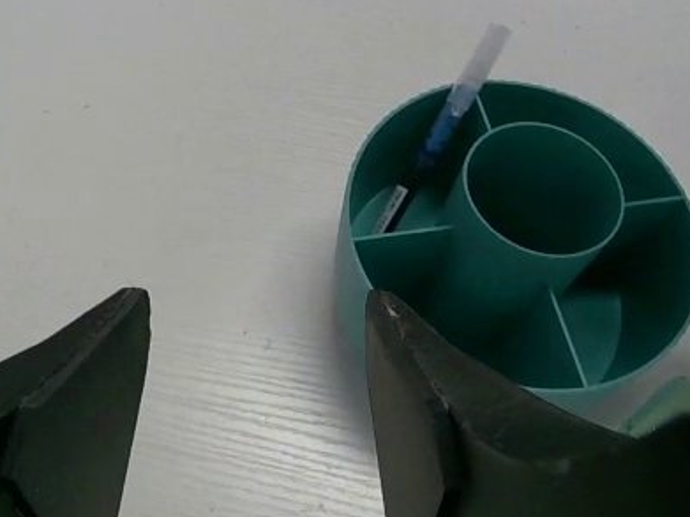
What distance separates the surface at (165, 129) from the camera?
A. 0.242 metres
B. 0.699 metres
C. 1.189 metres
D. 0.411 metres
D
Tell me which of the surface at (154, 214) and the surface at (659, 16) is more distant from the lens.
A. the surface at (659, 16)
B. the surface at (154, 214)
A
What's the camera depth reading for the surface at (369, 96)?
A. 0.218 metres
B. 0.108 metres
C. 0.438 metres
C
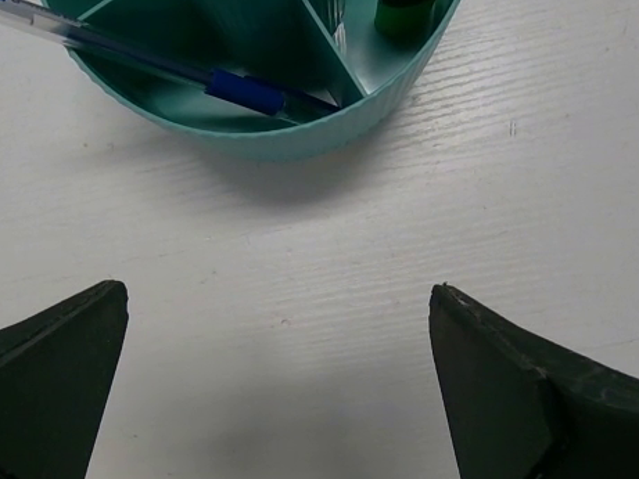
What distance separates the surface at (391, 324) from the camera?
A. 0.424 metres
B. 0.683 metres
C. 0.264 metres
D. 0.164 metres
C
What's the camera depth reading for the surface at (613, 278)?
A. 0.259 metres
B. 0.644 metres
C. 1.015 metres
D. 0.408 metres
A
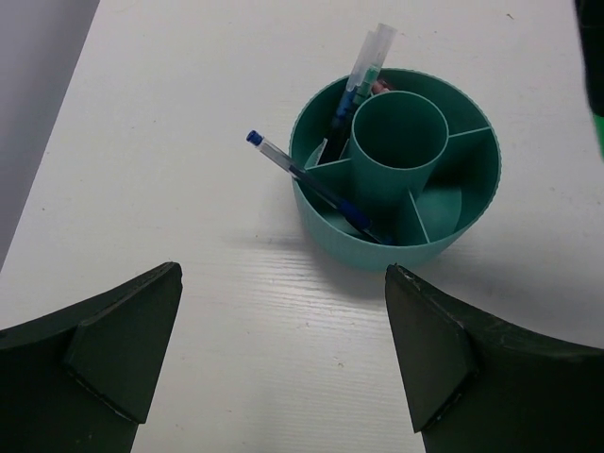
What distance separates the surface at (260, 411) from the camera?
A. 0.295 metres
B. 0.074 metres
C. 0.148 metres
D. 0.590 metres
A
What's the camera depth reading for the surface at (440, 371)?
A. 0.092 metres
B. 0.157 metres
A
